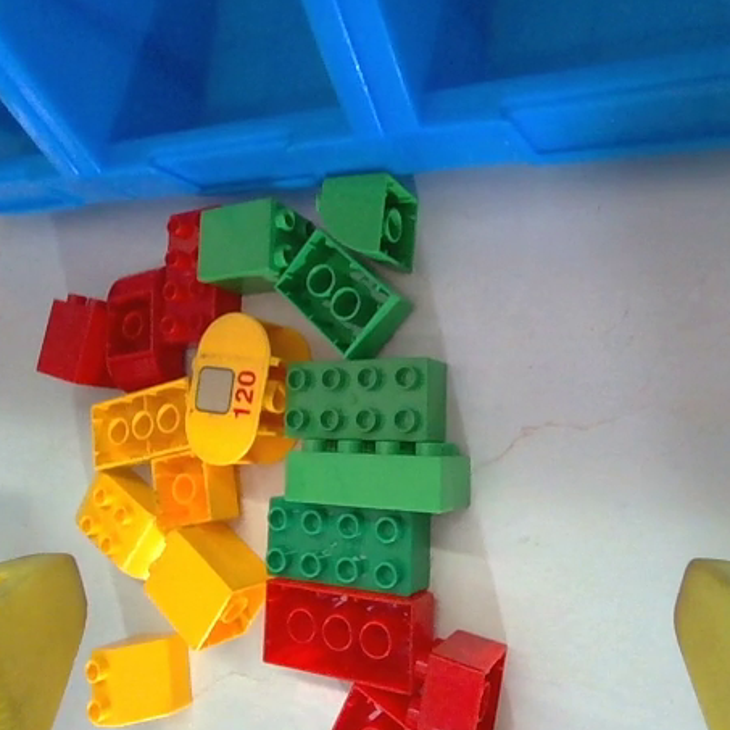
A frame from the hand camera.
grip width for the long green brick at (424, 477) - 2.4 cm.
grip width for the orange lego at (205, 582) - 5.3 cm.
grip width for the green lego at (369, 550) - 2.8 cm.
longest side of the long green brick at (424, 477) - 6.8 cm.
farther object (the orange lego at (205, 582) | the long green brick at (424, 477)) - The orange lego.
